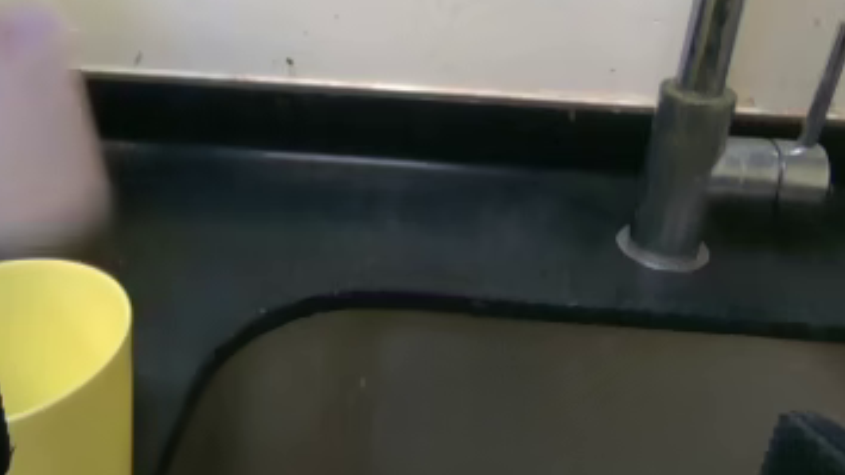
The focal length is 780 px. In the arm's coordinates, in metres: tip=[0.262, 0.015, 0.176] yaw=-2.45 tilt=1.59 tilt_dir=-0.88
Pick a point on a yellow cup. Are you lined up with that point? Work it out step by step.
Yellow cup: at (22, 321)
Spot straight below the gripper: below the image
Error right in the image ≈ -0.123 m
Error up in the image ≈ 0.132 m
Image right, in the arm's axes = (cos(yaw), sin(yaw)) = (cos(-2.45), sin(-2.45)) = (-0.770, -0.638)
Image up, in the arm's axes = (-sin(yaw), cos(yaw)) = (0.638, -0.770)
Move = error right * image right + error up * image up = -0.123 * (-0.770, -0.638) + 0.132 * (0.638, -0.770) = (0.179, -0.023) m
Target = tip + move = (0.262, 0.015) + (0.179, -0.023) = (0.441, -0.008) m
Length of the move = sqrt(0.179^2 + (-0.023)^2) = 0.180 m
Lined up (within 0.02 m)? 0.180 >= 0.02, so no
